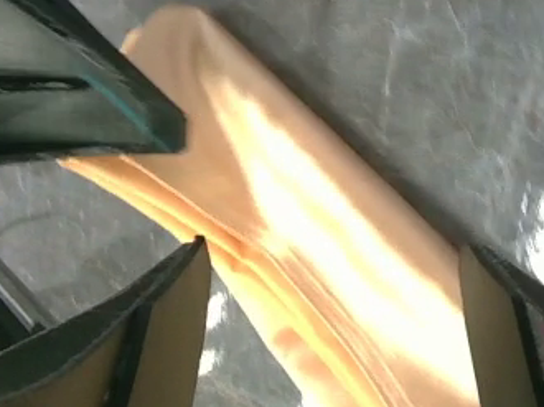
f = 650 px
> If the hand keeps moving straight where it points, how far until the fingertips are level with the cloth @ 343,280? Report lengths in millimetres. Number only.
37
